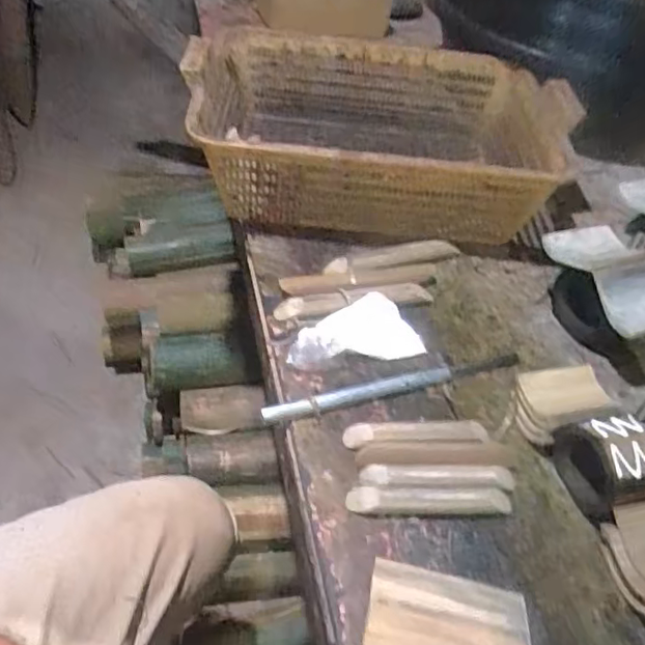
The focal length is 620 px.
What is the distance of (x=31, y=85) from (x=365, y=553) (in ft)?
5.135

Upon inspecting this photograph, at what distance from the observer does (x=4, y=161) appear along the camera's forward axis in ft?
5.366

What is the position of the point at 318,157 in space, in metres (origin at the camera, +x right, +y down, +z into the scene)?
(-0.003, -0.152, 0.575)

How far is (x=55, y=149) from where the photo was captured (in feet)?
5.322

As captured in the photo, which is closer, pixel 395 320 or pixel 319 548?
pixel 319 548

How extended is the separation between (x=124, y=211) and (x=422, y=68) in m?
1.026

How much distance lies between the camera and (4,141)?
1614mm

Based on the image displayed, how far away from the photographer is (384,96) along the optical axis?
0.798 m

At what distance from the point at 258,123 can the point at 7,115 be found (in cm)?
108.9

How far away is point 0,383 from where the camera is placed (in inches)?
49.33

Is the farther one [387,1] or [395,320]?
[387,1]

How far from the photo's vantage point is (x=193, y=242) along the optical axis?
149.4 centimetres

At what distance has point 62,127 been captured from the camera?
1.601m

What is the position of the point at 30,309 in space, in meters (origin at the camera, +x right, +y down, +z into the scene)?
(-0.628, -0.028, 1.343)

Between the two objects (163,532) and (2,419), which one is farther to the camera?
(2,419)

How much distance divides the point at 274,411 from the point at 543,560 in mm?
221

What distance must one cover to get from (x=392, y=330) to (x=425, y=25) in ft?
2.880

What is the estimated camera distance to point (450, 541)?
17.16 inches

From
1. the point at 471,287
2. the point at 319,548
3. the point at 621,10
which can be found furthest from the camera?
the point at 621,10

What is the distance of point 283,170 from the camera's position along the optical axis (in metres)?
0.598

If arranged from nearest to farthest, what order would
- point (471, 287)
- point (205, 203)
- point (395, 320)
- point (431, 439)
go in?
point (431, 439) → point (395, 320) → point (471, 287) → point (205, 203)

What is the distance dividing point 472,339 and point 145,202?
1125 millimetres

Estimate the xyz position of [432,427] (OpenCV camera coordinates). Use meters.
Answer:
(0.086, 0.082, 0.484)
